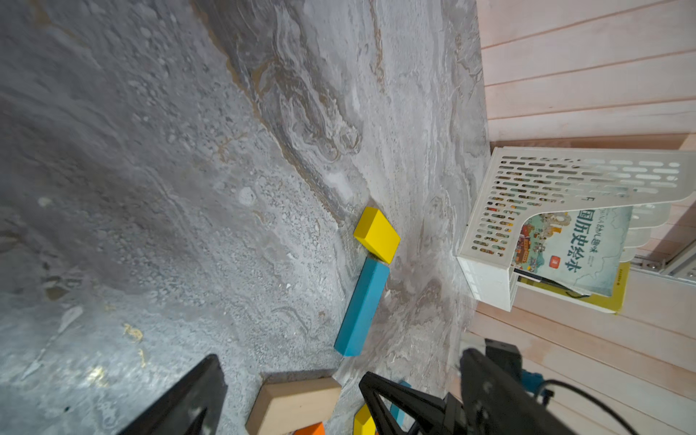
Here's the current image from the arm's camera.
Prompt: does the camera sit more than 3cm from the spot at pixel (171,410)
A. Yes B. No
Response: A

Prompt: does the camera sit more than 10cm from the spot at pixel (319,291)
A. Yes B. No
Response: A

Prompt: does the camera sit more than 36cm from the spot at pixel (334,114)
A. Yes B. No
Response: B

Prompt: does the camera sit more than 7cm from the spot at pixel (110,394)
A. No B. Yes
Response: B

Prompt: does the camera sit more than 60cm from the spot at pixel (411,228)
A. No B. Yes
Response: A

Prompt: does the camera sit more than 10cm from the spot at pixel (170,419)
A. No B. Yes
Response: A

